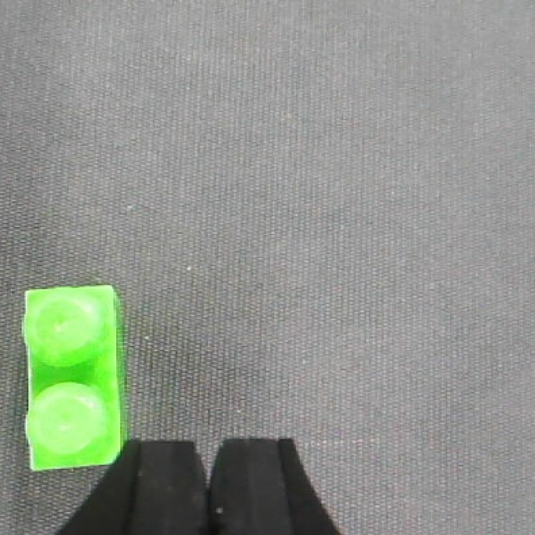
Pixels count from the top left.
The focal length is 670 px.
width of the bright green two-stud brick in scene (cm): 3
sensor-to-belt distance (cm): 27
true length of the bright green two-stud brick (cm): 6
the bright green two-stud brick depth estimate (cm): 21
